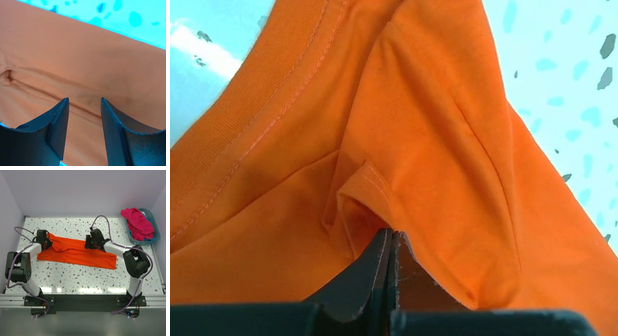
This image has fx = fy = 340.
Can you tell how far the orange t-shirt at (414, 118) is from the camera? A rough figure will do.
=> 0.18 m
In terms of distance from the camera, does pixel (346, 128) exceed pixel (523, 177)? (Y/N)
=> N
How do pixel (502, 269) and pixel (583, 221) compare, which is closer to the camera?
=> pixel (502, 269)
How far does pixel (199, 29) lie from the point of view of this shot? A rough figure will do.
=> 0.15 m
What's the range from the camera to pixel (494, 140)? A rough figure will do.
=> 0.18 m
